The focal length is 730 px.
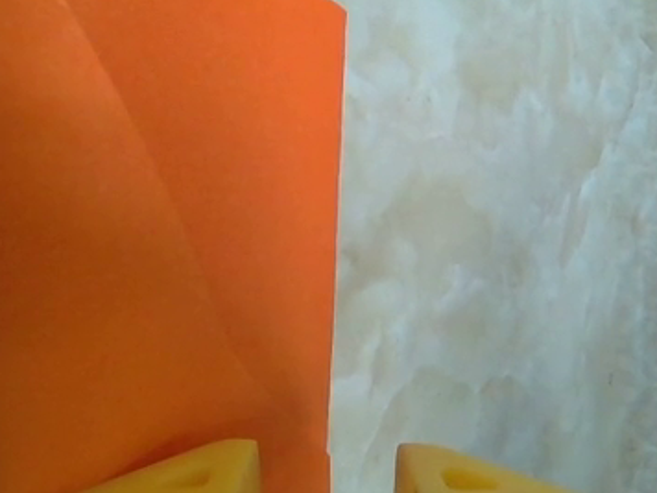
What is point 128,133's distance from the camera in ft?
0.271

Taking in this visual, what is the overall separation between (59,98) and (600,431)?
217mm

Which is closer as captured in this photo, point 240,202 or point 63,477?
point 63,477

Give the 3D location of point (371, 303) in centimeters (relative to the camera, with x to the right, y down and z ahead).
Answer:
(0.8, 1.0, 13.3)

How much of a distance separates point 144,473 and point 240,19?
0.059 metres

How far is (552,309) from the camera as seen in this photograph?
204 millimetres

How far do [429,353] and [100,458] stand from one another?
0.082m

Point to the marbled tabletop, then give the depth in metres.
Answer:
(537, 132), 0.192 metres

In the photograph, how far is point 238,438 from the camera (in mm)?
101

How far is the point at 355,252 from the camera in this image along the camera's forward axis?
0.422 feet

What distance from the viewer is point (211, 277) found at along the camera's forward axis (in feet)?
0.319

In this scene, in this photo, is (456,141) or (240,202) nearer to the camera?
(240,202)

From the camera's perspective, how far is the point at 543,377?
0.655 ft

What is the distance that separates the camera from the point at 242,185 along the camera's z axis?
0.100 m

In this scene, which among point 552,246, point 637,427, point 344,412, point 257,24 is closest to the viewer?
point 257,24

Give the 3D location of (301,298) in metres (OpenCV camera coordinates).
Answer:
(-0.004, 0.008, 0.112)

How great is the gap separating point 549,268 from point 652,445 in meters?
0.137

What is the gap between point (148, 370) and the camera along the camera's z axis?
0.088m
